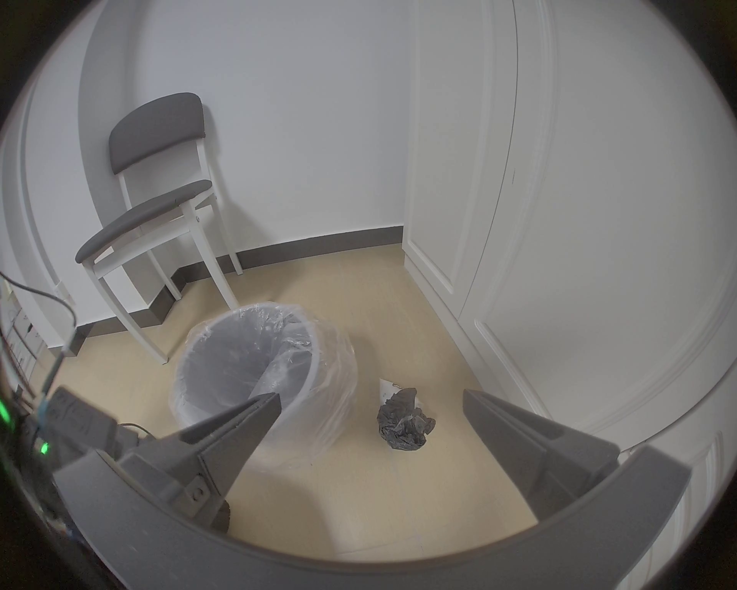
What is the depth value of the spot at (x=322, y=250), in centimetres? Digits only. 91.0
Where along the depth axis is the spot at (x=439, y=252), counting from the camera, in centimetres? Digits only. 51.6
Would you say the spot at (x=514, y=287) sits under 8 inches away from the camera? No.
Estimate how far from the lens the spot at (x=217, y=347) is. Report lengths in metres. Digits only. 0.288
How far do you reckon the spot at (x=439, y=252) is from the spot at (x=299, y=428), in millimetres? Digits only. 500
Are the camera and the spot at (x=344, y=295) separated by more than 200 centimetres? No.
